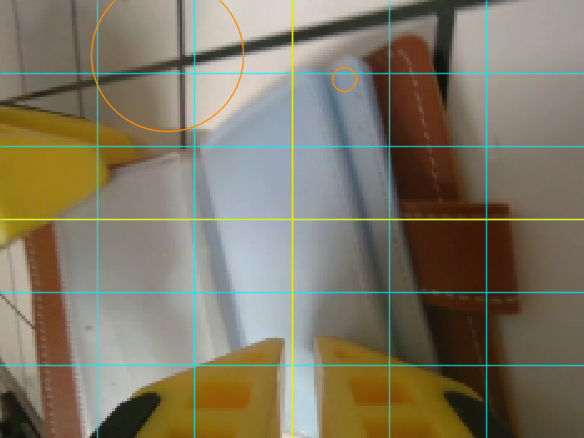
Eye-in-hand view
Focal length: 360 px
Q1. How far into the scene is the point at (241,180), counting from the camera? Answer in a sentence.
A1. Along the camera's viewing axis, the point at (241,180) is 11.1 cm out.

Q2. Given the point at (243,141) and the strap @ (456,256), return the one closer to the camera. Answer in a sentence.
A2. Of the point at (243,141) and the strap @ (456,256), the lower depth value goes to the strap @ (456,256).

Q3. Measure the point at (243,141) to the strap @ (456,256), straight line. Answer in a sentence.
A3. The point at (243,141) and the strap @ (456,256) sit about 6.7 cm from each other.

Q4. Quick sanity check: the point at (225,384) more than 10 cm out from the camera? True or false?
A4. false

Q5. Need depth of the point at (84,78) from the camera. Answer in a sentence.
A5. Measured from the camera, the point at (84,78) is 19.6 cm away.

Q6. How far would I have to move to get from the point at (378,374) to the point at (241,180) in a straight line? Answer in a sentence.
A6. The estimated distance from the point at (241,180) to the point at (378,374) is 6.7 cm.

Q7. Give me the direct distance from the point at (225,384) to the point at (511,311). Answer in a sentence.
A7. The real-world distance between the point at (225,384) and the point at (511,311) is approximately 5.8 cm.

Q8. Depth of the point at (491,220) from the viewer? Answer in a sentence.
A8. The distance from the camera to the point at (491,220) comes out to 7.0 cm.

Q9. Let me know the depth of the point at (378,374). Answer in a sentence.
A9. The point at (378,374) has a depth from the camera of 7.1 cm.

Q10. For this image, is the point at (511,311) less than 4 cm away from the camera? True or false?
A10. false

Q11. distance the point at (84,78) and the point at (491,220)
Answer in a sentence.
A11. The distance of the point at (84,78) from the point at (491,220) is about 21.3 cm.

